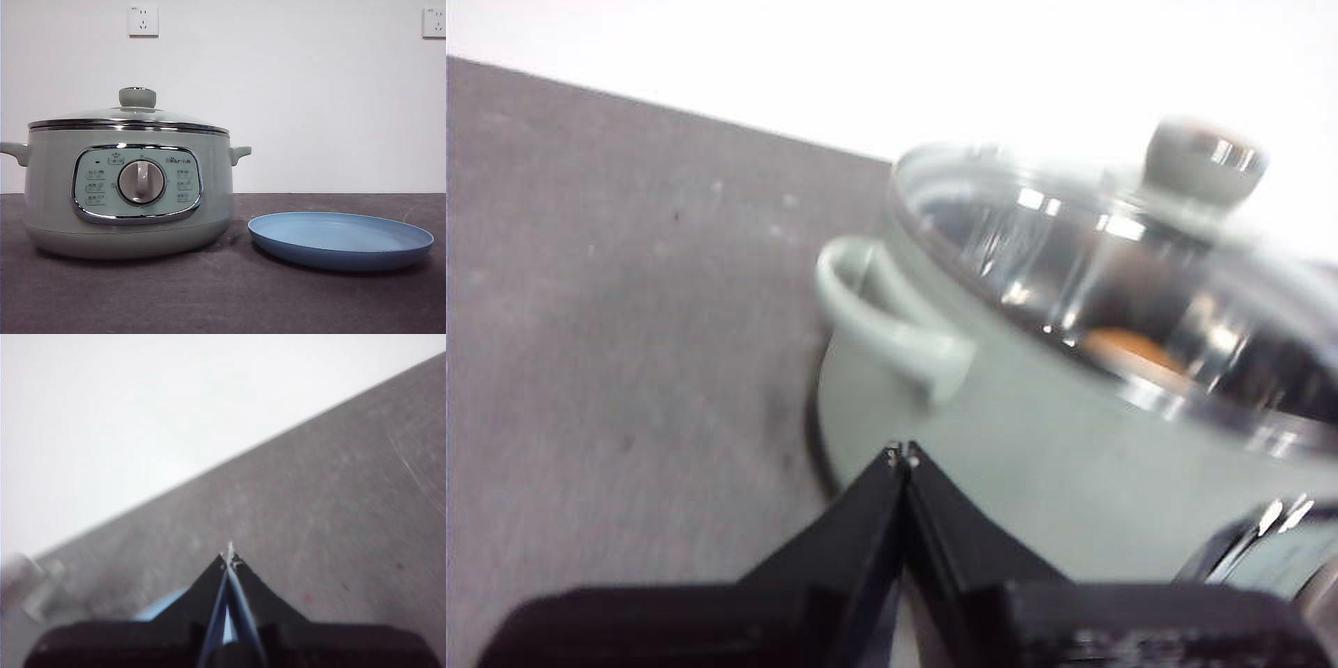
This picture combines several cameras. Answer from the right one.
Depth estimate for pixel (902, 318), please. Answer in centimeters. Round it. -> 23 cm
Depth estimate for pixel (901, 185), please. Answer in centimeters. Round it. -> 28 cm
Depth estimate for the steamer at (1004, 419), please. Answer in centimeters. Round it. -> 21 cm
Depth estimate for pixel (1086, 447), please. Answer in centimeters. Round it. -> 20 cm
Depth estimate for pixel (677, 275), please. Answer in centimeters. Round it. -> 42 cm
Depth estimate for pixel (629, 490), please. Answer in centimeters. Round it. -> 27 cm
